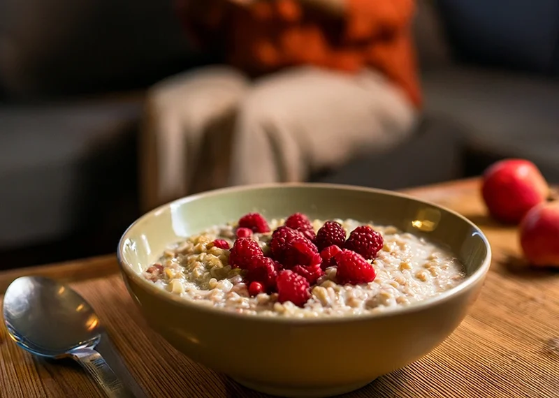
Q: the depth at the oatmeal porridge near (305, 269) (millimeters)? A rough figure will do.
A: 405
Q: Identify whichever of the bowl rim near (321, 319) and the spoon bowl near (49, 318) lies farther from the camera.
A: spoon bowl
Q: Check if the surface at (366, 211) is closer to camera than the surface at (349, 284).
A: No
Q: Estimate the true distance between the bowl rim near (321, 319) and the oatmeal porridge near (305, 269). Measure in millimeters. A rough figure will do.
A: 55
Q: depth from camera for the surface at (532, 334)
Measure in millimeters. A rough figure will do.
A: 440
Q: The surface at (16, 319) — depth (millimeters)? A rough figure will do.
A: 439
